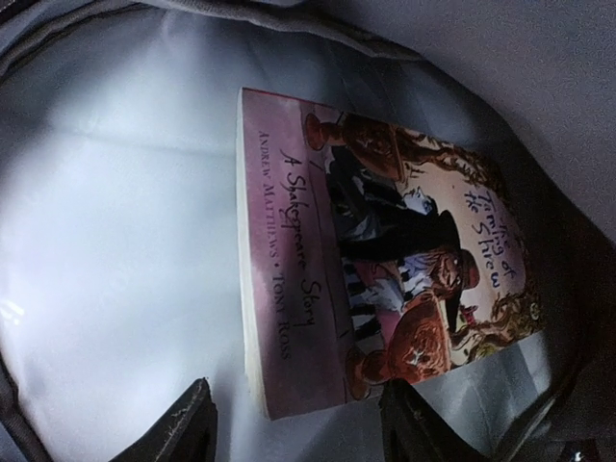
Quick check: how far is point x=181, y=146 from point x=147, y=83, in mm? Answer: Roughly 35 millimeters.
Quick check: how far is point x=190, y=173 from point x=113, y=213, in mm? Answer: Roughly 34 millimeters.
What's the depth of point x=113, y=213 in this frame, in mm? Answer: Roughly 110 millimeters.
Next: point x=403, y=389 or point x=190, y=173, which is closer to the camera? Answer: Point x=403, y=389.
Report the depth value at point x=143, y=131. Measure in mm. Answer: Roughly 119 millimeters.
Can you tell me whether point x=147, y=83 or point x=449, y=405 is closer to the camera? Answer: Point x=147, y=83.
